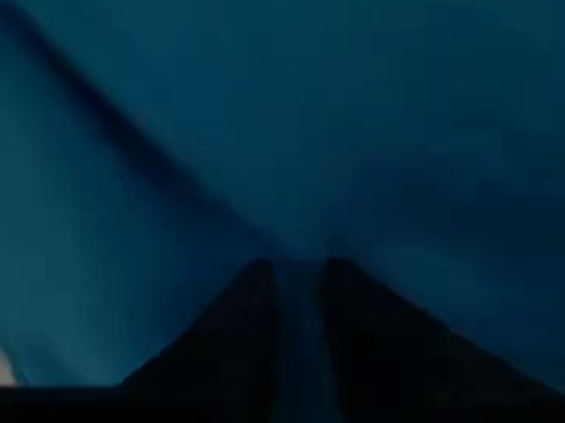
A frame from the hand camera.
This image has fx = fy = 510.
How far should you strafe to line up with the blue garment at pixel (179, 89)? 2.7 cm left
Do the fingers need to come up or go down in the wrist cam's view to aim at the blue garment? Up
Could you estimate how far the blue garment is from the camera? About 11.8 cm
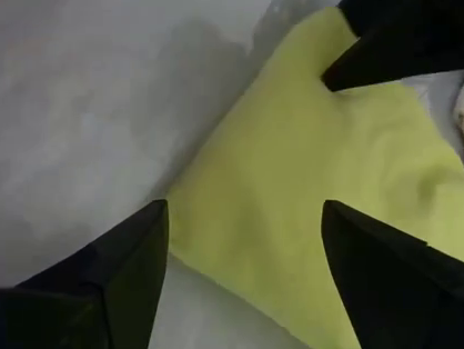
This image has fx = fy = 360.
How far should you strafe to line up with the yellow cloth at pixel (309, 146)? 3.6 cm right
Could you estimate how far the yellow cloth is from the camera? About 19.3 cm
